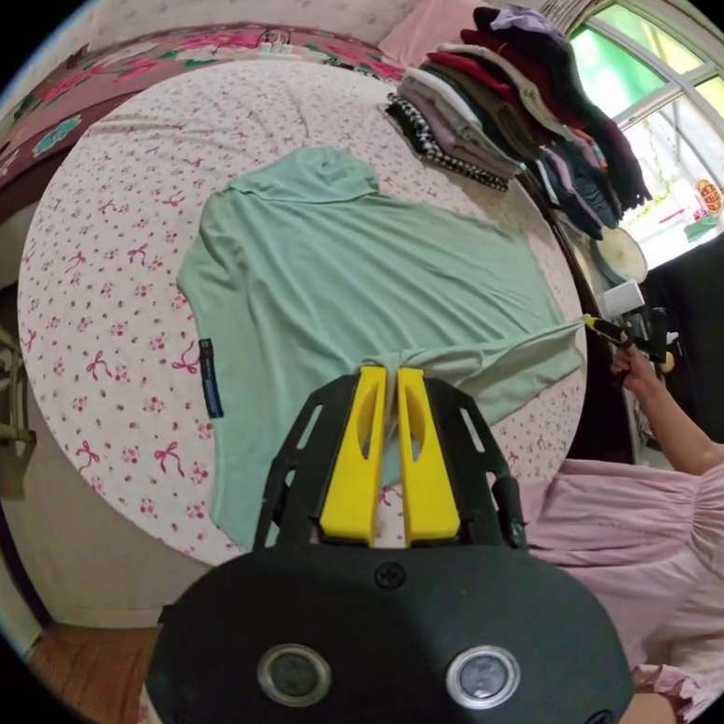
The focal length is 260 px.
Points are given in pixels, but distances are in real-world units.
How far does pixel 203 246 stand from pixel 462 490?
27.5 centimetres

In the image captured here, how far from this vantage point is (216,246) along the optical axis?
0.212 metres

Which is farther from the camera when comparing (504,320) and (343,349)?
(504,320)

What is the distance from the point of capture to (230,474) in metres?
0.176

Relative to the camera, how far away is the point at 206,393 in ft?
0.604

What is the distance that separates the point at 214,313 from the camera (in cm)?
20.3

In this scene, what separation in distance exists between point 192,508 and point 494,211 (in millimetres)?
673

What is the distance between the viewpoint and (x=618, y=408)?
531mm

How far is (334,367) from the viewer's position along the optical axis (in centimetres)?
23.0

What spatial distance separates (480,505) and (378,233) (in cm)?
30.6

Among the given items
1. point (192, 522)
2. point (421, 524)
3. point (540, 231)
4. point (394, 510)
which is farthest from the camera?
point (540, 231)

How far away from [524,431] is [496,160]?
0.568 m

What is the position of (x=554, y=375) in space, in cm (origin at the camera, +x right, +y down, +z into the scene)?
(31.5, 2.0, 36.2)

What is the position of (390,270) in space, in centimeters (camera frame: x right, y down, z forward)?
(3.0, -10.4, 28.8)

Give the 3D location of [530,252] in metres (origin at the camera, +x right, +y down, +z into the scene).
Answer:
(0.363, -0.247, 0.476)

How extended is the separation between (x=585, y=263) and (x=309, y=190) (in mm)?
878

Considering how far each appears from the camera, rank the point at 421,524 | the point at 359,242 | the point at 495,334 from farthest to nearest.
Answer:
the point at 495,334, the point at 359,242, the point at 421,524

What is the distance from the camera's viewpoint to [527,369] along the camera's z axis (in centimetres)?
33.1

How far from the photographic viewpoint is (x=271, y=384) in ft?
0.676

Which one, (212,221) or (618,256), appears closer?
(212,221)

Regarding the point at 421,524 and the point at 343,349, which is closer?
the point at 421,524

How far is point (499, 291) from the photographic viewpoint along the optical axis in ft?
1.211

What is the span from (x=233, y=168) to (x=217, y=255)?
0.476 feet
